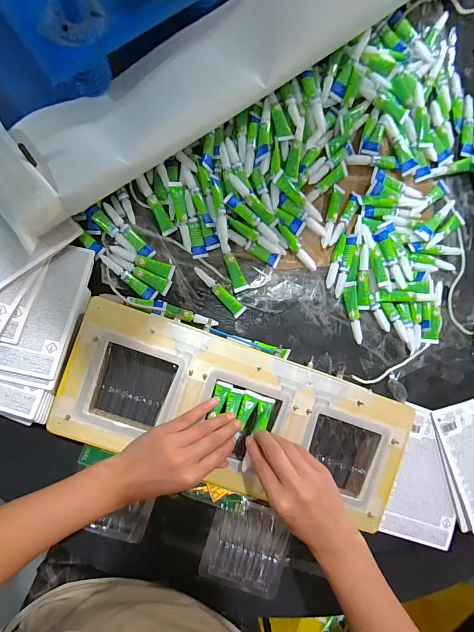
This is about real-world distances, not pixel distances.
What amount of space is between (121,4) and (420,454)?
0.610m

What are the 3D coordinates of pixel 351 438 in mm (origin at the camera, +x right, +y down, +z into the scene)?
(142, 160, 445)

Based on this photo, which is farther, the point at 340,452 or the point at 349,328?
the point at 349,328

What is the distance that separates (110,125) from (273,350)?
30.7 cm

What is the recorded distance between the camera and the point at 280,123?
1.572 feet

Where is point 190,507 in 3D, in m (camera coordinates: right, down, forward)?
(-0.062, 0.252, 0.424)

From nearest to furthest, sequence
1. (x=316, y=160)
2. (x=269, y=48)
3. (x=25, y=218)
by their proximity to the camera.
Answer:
(x=25, y=218)
(x=269, y=48)
(x=316, y=160)

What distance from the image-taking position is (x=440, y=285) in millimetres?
515

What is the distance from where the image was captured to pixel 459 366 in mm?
521

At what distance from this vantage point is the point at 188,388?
16.07 inches

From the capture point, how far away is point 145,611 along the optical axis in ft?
1.130

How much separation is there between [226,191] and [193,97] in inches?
4.02

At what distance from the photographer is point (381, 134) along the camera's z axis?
52.3cm

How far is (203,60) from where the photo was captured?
0.398 metres

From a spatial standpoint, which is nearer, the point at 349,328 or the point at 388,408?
the point at 388,408

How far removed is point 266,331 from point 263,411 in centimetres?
10.7

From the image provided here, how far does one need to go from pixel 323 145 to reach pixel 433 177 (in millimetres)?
161

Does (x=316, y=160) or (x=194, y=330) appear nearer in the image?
(x=194, y=330)

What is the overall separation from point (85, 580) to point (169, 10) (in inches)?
24.99

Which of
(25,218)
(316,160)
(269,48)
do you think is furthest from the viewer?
(316,160)

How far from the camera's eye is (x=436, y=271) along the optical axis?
51.9 cm

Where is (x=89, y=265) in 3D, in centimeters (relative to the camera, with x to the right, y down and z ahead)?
(-18.4, -5.8, 42.8)

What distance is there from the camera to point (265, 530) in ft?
1.411
